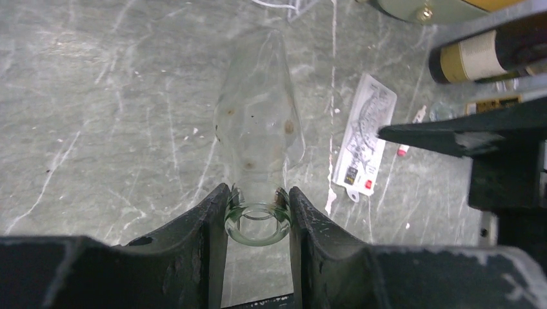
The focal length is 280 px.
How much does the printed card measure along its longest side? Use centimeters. 18.7
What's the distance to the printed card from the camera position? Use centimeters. 42.6
